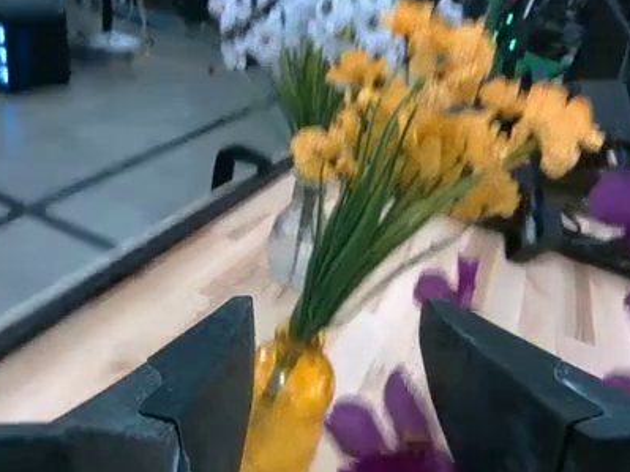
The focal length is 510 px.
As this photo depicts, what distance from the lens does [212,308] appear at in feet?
1.716

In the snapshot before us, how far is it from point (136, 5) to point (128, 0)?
3.91 inches

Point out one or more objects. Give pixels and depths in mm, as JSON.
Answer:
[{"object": "amber vase", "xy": [286, 411], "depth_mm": 337}]

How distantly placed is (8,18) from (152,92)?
0.997 m

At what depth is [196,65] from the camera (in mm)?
4516

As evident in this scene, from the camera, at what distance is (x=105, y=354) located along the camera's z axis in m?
0.439

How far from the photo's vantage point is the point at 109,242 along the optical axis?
1.988m

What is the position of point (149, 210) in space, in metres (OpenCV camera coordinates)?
(-0.743, -0.113, 2.254)

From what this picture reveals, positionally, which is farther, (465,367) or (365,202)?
(365,202)

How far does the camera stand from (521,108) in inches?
9.21

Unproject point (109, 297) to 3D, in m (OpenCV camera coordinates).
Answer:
(-0.206, 0.062, 0.503)

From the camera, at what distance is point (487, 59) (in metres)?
0.215

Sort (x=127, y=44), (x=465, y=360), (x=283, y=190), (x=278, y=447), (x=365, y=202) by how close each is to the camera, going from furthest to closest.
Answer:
1. (x=127, y=44)
2. (x=283, y=190)
3. (x=278, y=447)
4. (x=365, y=202)
5. (x=465, y=360)

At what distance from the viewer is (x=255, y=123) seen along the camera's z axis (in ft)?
11.408

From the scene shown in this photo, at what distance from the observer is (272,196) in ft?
2.526

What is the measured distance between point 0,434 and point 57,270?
1955 mm

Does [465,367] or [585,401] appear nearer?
[585,401]

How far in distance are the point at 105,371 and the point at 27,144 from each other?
260.9 cm
